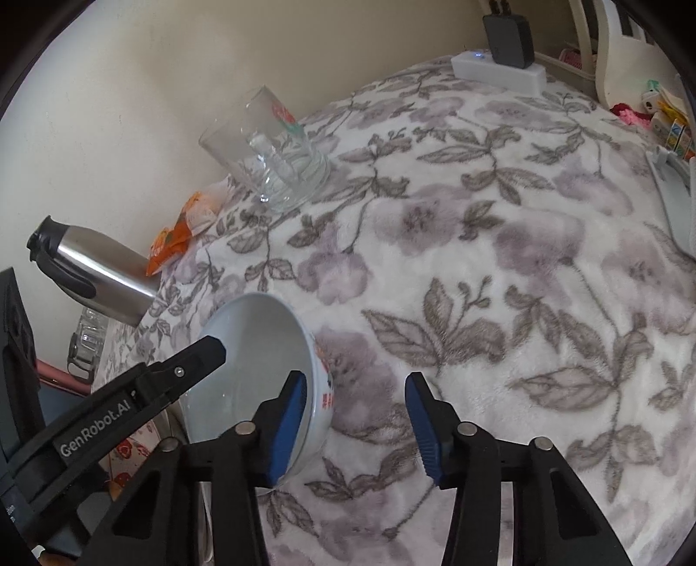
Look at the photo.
How much distance lies between the spot at pixel (498, 394) and the spot at pixel (567, 190), point to point?
A: 30.1 cm B: 14.7 cm C: 61.6 cm
B

Q: distance between the spot at pixel (254, 168) and the spot at pixel (157, 122)?
A: 16.9 cm B: 33.0 cm
B

Report the depth value at the spot at pixel (314, 357).
A: 11.1 cm B: 24.3 cm
A

Tell me the distance from the camera to the spot at pixel (157, 122).
A: 28.6 cm B: 52.3 cm C: 95.7 cm
A

What is the distance between the spot at pixel (314, 357) and the spot at pixel (510, 293), measured point to point?
A: 10.9 cm B: 3.2 cm C: 5.9 cm D: 20.2 cm
A

Which sits closer to the camera, the spot at pixel (254, 168) or the spot at pixel (498, 394), in this frame?
A: the spot at pixel (498, 394) B: the spot at pixel (254, 168)
A

